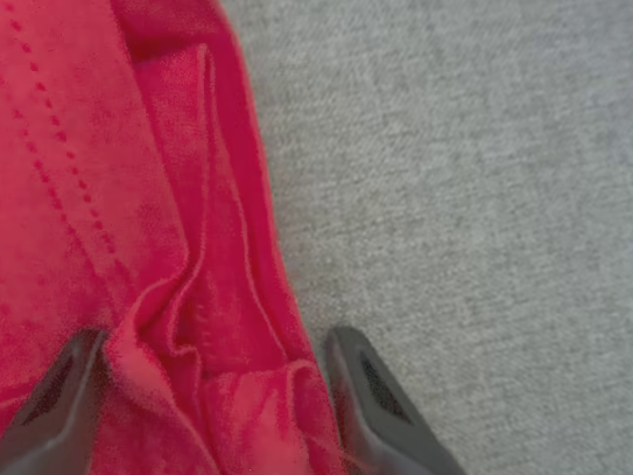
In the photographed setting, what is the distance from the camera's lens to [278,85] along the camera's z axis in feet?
0.334

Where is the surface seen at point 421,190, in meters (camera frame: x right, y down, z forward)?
(0.018, -0.008, 0.104)

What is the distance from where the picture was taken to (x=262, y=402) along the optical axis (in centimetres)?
9.3

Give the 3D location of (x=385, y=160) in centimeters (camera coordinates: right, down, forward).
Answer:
(1.1, -1.3, 10.4)

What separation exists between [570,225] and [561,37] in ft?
0.109

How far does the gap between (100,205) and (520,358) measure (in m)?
0.077

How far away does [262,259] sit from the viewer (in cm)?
9.7

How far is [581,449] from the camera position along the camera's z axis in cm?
10.5

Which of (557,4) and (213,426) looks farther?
(557,4)

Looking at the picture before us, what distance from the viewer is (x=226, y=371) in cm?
9.6

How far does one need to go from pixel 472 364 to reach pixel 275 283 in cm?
3.8

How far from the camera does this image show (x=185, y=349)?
9.3 centimetres

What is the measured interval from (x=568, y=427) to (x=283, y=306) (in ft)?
0.183

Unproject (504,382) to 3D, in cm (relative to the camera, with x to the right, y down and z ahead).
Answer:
(3.3, 2.6, 10.3)

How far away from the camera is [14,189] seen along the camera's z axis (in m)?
0.091

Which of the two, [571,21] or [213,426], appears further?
[571,21]

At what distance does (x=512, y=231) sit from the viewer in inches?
4.20

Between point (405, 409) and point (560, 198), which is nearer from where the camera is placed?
point (405, 409)

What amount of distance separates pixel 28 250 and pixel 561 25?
0.101 meters

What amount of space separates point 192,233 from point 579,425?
0.077 m

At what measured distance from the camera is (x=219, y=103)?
0.099m
